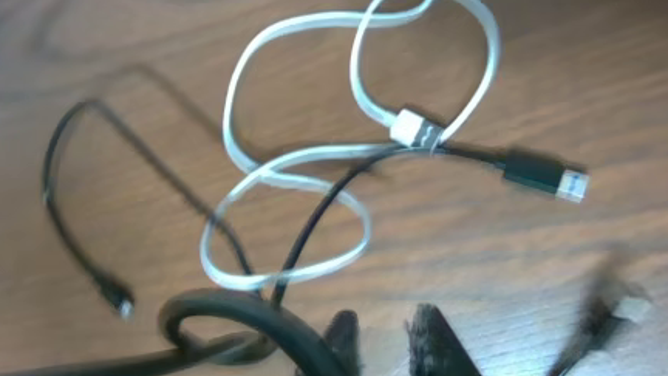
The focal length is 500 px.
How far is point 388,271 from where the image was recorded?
0.918 feet

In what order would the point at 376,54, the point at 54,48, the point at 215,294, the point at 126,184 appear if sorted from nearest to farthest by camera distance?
the point at 376,54 → the point at 215,294 → the point at 126,184 → the point at 54,48

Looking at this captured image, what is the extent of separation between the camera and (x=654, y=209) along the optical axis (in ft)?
0.750

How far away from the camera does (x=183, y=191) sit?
0.334 meters

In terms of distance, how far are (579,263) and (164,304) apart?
253 millimetres

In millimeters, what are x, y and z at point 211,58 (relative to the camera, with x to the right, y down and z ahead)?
(-78, -83, 327)

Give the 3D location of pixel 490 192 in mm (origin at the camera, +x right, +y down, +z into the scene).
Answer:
(83, 2, 259)

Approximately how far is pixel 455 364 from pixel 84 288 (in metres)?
0.352

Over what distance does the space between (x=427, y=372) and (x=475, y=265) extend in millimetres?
197

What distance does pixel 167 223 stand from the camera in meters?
0.338

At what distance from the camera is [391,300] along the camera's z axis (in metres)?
0.279

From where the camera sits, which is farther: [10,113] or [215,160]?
[10,113]

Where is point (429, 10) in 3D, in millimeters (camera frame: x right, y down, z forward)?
(53, -99, 273)

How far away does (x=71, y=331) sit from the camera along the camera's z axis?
368mm

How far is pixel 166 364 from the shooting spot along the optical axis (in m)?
0.337

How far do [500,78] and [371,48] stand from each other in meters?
0.075

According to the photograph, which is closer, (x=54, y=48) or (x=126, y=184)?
(x=126, y=184)

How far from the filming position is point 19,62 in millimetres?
392

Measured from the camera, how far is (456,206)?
0.265 m

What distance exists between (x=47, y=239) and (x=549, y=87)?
0.353 m

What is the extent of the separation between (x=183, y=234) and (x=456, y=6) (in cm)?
21.8

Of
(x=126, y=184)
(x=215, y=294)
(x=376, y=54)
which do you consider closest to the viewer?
(x=376, y=54)

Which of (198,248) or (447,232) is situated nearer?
(447,232)
